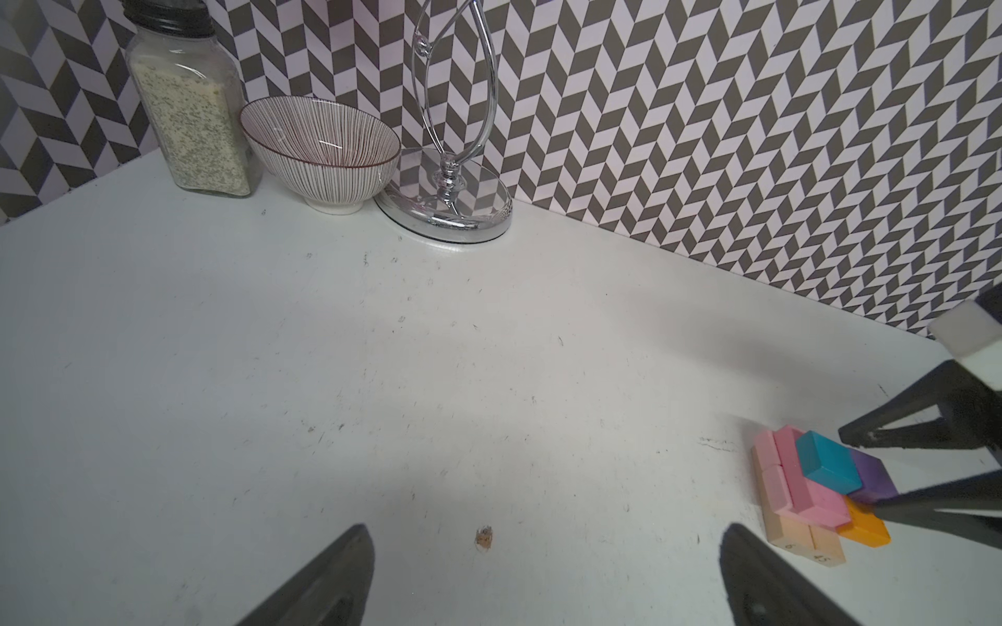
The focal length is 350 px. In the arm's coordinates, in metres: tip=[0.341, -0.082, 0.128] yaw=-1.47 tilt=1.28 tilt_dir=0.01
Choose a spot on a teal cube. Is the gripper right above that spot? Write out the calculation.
Teal cube: pixel (826, 464)
Spot straight below the gripper: (467, 623)
Offset right in the picture ≈ 0.220 m
Offset up in the picture ≈ 0.082 m
Picture right, in the arm's axes = (cos(yaw), sin(yaw)) = (cos(-1.47), sin(-1.47)) = (0.101, -0.995)
Picture up, in the arm's axes = (-sin(yaw), cos(yaw)) = (0.995, 0.101)
Move = offset right × picture right + offset up × picture up = 0.220 × (0.101, -0.995) + 0.082 × (0.995, 0.101) = (0.104, -0.211) m
Target = tip + move = (0.341, -0.082) + (0.104, -0.211) = (0.445, -0.293) m
Length of the move = √(0.104² + (-0.211)²) = 0.235 m
Lined up (within 0.02 m)? 0.235 ≥ 0.02, so no
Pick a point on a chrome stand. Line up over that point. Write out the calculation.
Chrome stand: pixel (446, 199)
Spot straight below the gripper: (467, 623)
Offset right in the picture ≈ -0.070 m
Offset up in the picture ≈ 0.316 m
Picture right, in the arm's axes = (cos(yaw), sin(yaw)) = (cos(-1.47), sin(-1.47)) = (0.101, -0.995)
Picture up, in the arm's axes = (-sin(yaw), cos(yaw)) = (0.995, 0.101)
Move = offset right × picture right + offset up × picture up = -0.070 × (0.101, -0.995) + 0.316 × (0.995, 0.101) = (0.307, 0.102) m
Target = tip + move = (0.341, -0.082) + (0.307, 0.102) = (0.648, 0.020) m
Length of the move = √(0.307² + 0.102²) = 0.324 m
Lined up before moving (within 0.02 m)? 0.324 ≥ 0.02, so no
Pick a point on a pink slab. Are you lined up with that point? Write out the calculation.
Pink slab: pixel (819, 505)
Spot straight below the gripper: (467, 623)
Offset right in the picture ≈ 0.216 m
Offset up in the picture ≈ 0.062 m
Picture right, in the arm's axes = (cos(yaw), sin(yaw)) = (cos(-1.47), sin(-1.47)) = (0.101, -0.995)
Picture up, in the arm's axes = (-sin(yaw), cos(yaw)) = (0.995, 0.101)
Move = offset right × picture right + offset up × picture up = 0.216 × (0.101, -0.995) + 0.062 × (0.995, 0.101) = (0.084, -0.209) m
Target = tip + move = (0.341, -0.082) + (0.084, -0.209) = (0.425, -0.291) m
Length of the move = √(0.084² + (-0.209)²) = 0.225 m
Lined up (within 0.02 m)? 0.225 ≥ 0.02, so no
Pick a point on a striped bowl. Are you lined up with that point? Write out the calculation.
Striped bowl: pixel (321, 144)
Spot straight below the gripper: (467, 623)
Offset right in the picture ≈ -0.193 m
Offset up in the picture ≈ 0.331 m
Picture right, in the arm's axes = (cos(yaw), sin(yaw)) = (cos(-1.47), sin(-1.47)) = (0.101, -0.995)
Picture up, in the arm's axes = (-sin(yaw), cos(yaw)) = (0.995, 0.101)
Move = offset right × picture right + offset up × picture up = -0.193 × (0.101, -0.995) + 0.331 × (0.995, 0.101) = (0.310, 0.225) m
Target = tip + move = (0.341, -0.082) + (0.310, 0.225) = (0.651, 0.143) m
Length of the move = √(0.310² + 0.225²) = 0.383 m
Lined up (within 0.02 m)? 0.383 ≥ 0.02, so no
